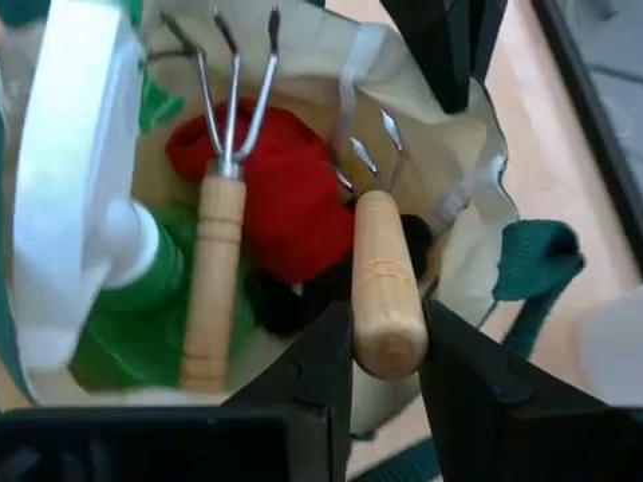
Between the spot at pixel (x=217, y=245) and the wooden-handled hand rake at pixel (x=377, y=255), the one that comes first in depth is the wooden-handled hand rake at pixel (x=377, y=255).
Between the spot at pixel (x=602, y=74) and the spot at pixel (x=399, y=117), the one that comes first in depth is the spot at pixel (x=399, y=117).
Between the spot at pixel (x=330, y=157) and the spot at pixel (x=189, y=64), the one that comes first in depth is the spot at pixel (x=189, y=64).
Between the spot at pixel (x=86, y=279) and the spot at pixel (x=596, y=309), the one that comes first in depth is the spot at pixel (x=86, y=279).
